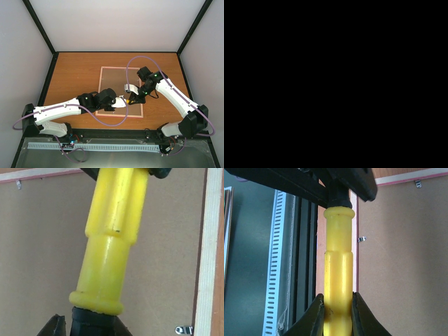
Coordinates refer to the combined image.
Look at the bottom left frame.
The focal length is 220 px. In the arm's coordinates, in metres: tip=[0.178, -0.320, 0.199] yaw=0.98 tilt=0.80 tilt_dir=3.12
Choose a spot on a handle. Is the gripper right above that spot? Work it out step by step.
Handle: at (112, 253)
Going straight down, the gripper lands at: (165, 308)
Offset right in the image ≈ 0.021 m (measured in the arm's xy plane; from this camera angle, the point appears left of the landing spot)
Offset up in the image ≈ 0.028 m
Image right, in the arm's axes = (cos(yaw), sin(yaw)) = (cos(0.98), sin(0.98)) = (0.557, 0.830)
Image up, in the arm's axes = (-sin(yaw), cos(yaw)) = (-0.830, 0.557)
Move = offset right · image right + offset up · image up = 0.021 · (0.557, 0.830) + 0.028 · (-0.830, 0.557) = (-0.012, 0.033) m
New position = tip + move = (0.178, -0.320) + (-0.012, 0.033) = (0.166, -0.287) m
Distance to move = √((-0.012)² + 0.033²) = 0.035 m
Lined up (within 0.02 m)? 0.035 ≥ 0.02, so no
